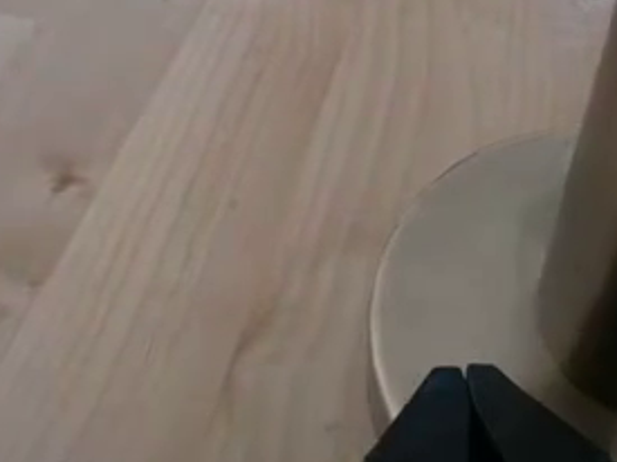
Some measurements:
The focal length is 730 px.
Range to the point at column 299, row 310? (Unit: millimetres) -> 147 mm
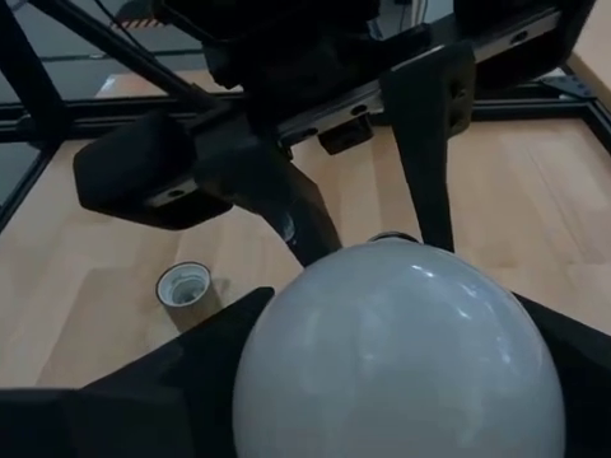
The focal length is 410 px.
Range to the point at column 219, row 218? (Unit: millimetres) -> 462 mm
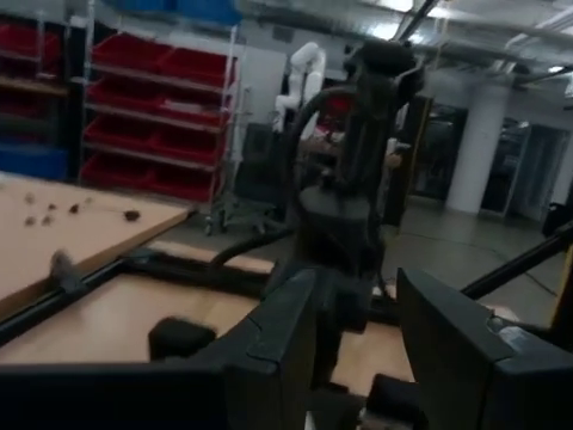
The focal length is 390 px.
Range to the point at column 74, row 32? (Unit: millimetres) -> 3646 mm
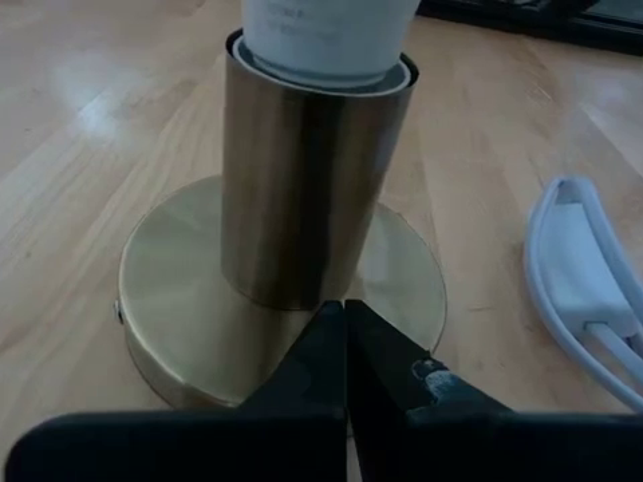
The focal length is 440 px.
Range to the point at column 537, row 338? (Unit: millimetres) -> 150 mm
